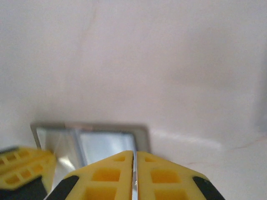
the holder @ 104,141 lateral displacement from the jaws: 33 millimetres to the left.
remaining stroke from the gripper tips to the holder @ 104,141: 69 millimetres.
